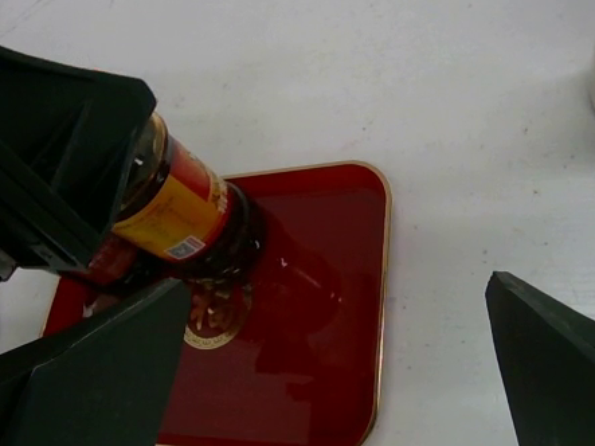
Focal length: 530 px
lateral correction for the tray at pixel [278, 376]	Left.
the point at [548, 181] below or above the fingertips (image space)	Above.
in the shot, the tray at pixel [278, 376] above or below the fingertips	Below.
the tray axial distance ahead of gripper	4.2 centimeters.
